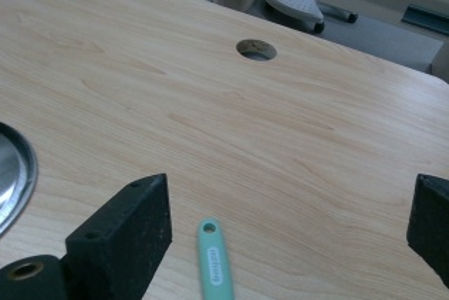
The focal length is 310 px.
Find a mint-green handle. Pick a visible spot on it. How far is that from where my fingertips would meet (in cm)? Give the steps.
Where the fingertips would meet: at (288, 188), depth ≈ 11.2 cm
Mint-green handle: at (216, 280), depth ≈ 17.9 cm
Forward = object depth - fingertip depth = 17.9 - 11.2 = 6.7 cm
Right of the fingertips ≈ -3.6 cm
Down from the fingertips ≈ 5.8 cm
Total distance = sqrt(forward^2 + right^2 + down^2) = sqrt(6.7^2 + (-3.6)^2 + 5.8^2) = 9.6 cm
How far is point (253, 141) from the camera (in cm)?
27.2
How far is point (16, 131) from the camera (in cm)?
22.8
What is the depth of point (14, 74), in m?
0.279
